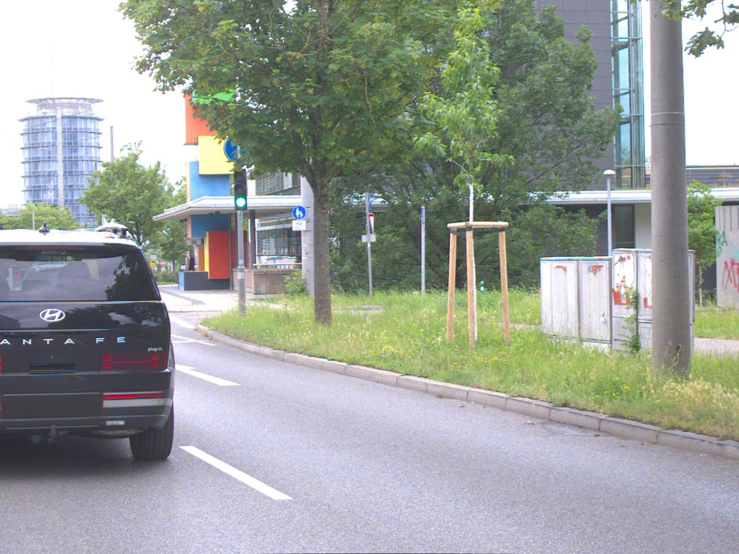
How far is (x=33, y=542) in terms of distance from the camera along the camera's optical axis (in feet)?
27.7

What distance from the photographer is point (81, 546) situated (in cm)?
821

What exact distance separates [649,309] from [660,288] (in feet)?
1.20

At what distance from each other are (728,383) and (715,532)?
6235 millimetres

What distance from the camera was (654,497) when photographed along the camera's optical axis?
32.5ft

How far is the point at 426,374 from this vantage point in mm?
18244

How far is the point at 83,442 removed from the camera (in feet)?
35.0

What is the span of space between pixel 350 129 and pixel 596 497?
18250 mm

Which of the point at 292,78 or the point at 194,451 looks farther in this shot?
the point at 292,78

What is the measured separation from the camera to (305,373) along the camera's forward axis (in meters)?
20.5

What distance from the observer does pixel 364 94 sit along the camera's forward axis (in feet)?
84.5

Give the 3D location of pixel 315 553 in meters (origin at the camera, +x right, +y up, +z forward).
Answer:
(-0.27, -1.39, 8.01)

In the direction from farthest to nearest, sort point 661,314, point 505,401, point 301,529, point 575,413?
point 661,314
point 505,401
point 575,413
point 301,529

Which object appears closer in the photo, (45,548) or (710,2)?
(45,548)

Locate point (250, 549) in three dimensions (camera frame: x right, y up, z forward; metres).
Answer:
(-0.62, -1.40, 8.20)

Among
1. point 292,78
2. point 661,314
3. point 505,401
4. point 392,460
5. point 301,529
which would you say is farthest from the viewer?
point 292,78

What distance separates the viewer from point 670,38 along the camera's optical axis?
15.7m

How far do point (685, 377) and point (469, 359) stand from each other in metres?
4.12

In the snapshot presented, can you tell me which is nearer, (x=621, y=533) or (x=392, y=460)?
(x=621, y=533)

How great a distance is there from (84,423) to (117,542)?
1760 mm

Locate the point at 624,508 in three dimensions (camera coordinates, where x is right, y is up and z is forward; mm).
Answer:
(1526, -1376, 9477)

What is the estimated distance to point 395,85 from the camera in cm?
2651

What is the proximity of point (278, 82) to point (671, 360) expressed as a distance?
13.7 metres
